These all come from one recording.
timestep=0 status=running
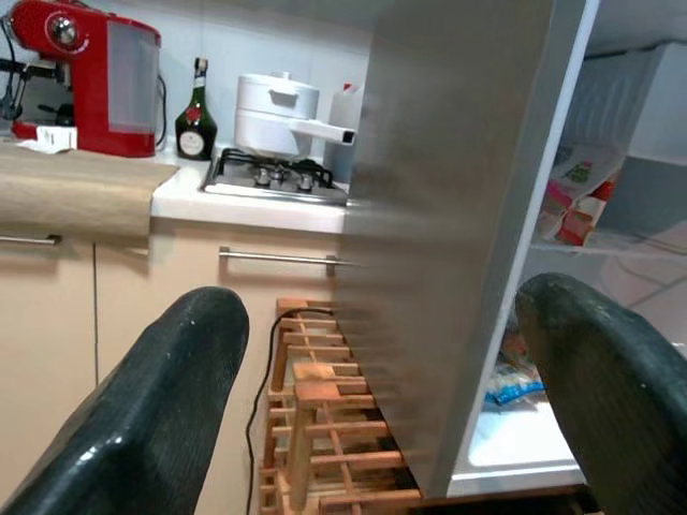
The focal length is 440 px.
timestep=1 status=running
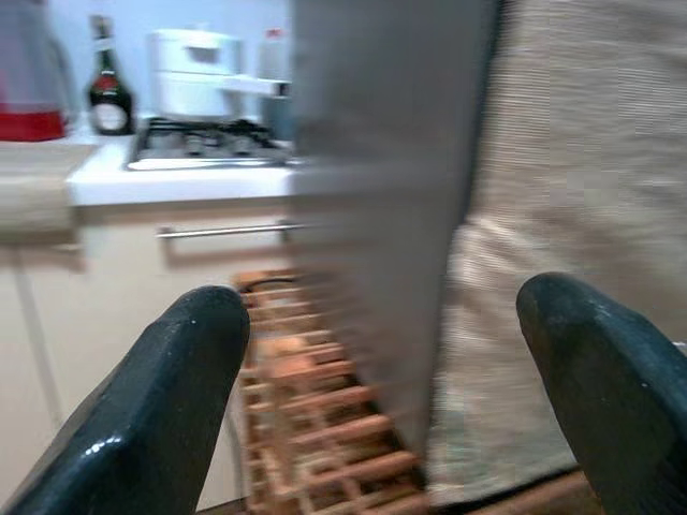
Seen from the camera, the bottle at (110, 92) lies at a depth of 90 centimetres.
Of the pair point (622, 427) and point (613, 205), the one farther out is point (613, 205).
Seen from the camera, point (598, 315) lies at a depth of 8 centimetres.
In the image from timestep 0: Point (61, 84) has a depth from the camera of 88 centimetres.
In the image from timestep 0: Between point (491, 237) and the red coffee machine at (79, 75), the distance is 90 centimetres.
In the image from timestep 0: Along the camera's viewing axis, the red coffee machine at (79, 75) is 85 centimetres out.
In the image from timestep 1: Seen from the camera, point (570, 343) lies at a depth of 8 centimetres.
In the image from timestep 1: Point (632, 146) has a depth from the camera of 25 centimetres.
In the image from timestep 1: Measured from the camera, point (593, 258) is 27 centimetres away.
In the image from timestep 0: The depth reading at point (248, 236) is 71 centimetres.
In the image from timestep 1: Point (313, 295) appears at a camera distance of 62 centimetres.
